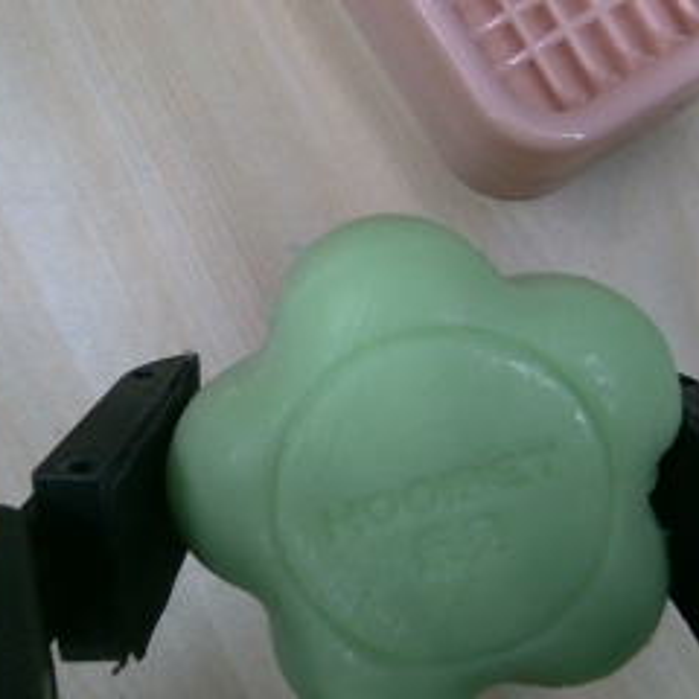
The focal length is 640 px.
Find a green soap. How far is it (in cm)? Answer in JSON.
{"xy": [415, 458], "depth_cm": 6.7}
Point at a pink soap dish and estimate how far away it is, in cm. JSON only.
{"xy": [534, 80], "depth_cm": 13.9}
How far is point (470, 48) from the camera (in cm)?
12.4
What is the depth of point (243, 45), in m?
0.16
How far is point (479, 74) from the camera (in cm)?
12.4
